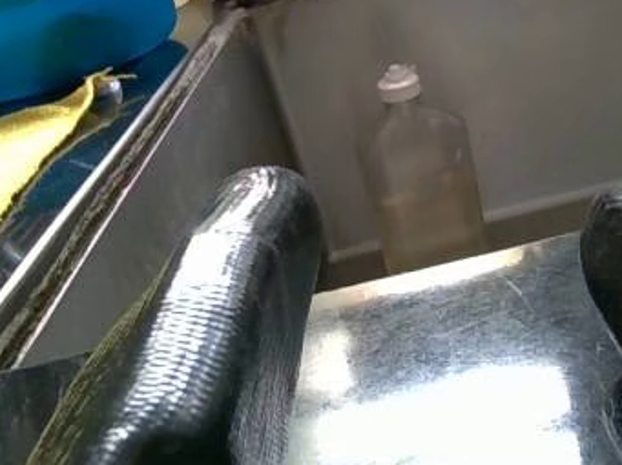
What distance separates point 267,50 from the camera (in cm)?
56.2

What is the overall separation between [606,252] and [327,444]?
0.166ft

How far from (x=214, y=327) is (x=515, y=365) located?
64mm

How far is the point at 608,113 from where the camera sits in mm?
576

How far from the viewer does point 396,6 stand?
54.6cm

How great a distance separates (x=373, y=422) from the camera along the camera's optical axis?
11.5cm

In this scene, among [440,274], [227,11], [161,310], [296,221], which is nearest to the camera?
[161,310]

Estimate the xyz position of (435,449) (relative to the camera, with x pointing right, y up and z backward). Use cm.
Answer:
(1.8, -3.1, -10.6)

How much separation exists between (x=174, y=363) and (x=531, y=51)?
1.802ft

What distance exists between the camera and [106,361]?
6.7 cm

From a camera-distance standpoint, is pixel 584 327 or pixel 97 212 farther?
pixel 97 212

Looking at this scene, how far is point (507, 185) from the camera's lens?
0.613 m

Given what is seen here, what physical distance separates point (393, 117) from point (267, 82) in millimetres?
111

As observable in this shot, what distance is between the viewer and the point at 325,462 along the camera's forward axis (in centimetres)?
11.1

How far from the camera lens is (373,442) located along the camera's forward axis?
0.365 ft

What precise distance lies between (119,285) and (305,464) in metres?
0.153

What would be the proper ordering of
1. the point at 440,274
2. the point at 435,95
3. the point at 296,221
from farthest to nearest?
the point at 435,95
the point at 440,274
the point at 296,221

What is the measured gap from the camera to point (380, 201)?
547 millimetres

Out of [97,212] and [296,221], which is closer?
[296,221]

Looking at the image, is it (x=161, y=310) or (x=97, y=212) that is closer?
(x=161, y=310)

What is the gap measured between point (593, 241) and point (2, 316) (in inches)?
6.11

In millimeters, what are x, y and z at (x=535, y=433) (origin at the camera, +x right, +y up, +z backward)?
(32, -28, -102)

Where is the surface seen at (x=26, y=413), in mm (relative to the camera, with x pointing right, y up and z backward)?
(-55, -35, -155)
